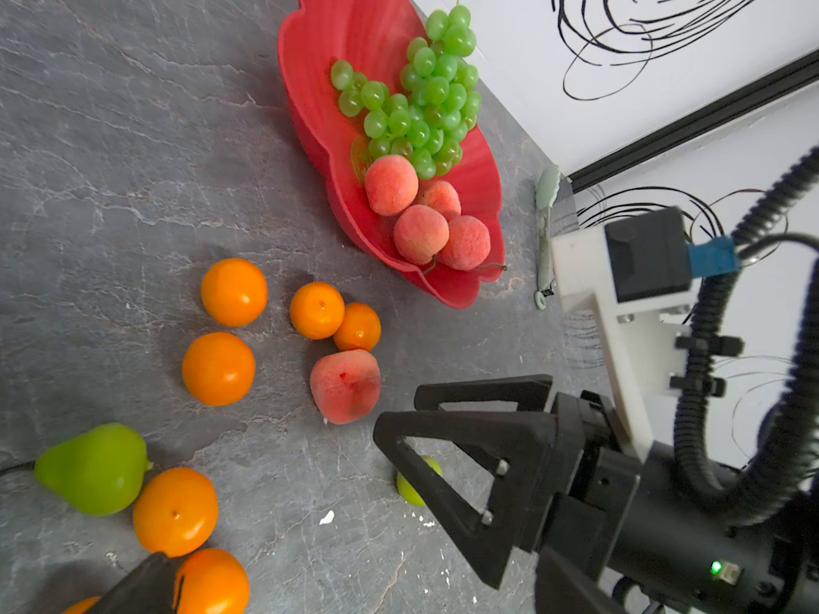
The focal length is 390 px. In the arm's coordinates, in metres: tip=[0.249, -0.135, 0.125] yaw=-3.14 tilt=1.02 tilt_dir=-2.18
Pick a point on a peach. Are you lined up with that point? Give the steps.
Peach: pixel (346, 372)
Where the gripper would land if lowered vertically: (205, 531)
Offset right in the picture ≈ 0.070 m
Offset up in the picture ≈ 0.072 m
Picture right, in the arm's axes = (cos(yaw), sin(yaw)) = (cos(-3.14), sin(-3.14)) = (-1.000, -0.002)
Picture up, in the arm's axes = (-sin(yaw), cos(yaw)) = (0.002, -1.000)
Move = offset right × picture right + offset up × picture up = 0.070 × (-1.000, -0.002) + 0.072 × (0.002, -1.000) = (-0.070, -0.072) m
Target = tip + move = (0.249, -0.135) + (-0.070, -0.072) = (0.179, -0.207) m
Length of the move = √((-0.070)² + (-0.072)²) = 0.100 m
Lined up (within 0.02 m)? 0.100 ≥ 0.02, so no
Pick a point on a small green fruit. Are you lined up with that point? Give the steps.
Small green fruit: pixel (92, 470)
Where the gripper would land if lowered vertically: (205, 531)
Offset right in the picture ≈ -0.043 m
Offset up in the picture ≈ 0.022 m
Picture right, in the arm's axes = (cos(yaw), sin(yaw)) = (cos(-3.14), sin(-3.14)) = (-1.000, -0.002)
Picture up, in the arm's axes = (-sin(yaw), cos(yaw)) = (0.002, -1.000)
Move = offset right × picture right + offset up × picture up = -0.043 × (-1.000, -0.002) + 0.022 × (0.002, -1.000) = (0.043, -0.022) m
Target = tip + move = (0.249, -0.135) + (0.043, -0.022) = (0.292, -0.157) m
Length of the move = √(0.043² + (-0.022)²) = 0.048 m
Lined up (within 0.02 m)? 0.048 ≥ 0.02, so no
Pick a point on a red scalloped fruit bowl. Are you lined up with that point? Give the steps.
Red scalloped fruit bowl: pixel (362, 30)
Where the gripper would land if lowered vertically: (205, 531)
Offset right in the picture ≈ 0.085 m
Offset up in the picture ≈ 0.339 m
Picture right, in the arm's axes = (cos(yaw), sin(yaw)) = (cos(-3.14), sin(-3.14)) = (-1.000, -0.002)
Picture up, in the arm's axes = (-sin(yaw), cos(yaw)) = (0.002, -1.000)
Move = offset right × picture right + offset up × picture up = 0.085 × (-1.000, -0.002) + 0.339 × (0.002, -1.000) = (-0.084, -0.339) m
Target = tip + move = (0.249, -0.135) + (-0.084, -0.339) = (0.165, -0.474) m
Length of the move = √((-0.084)² + (-0.339)²) = 0.349 m
Lined up (within 0.02 m)? 0.349 ≥ 0.02, so no
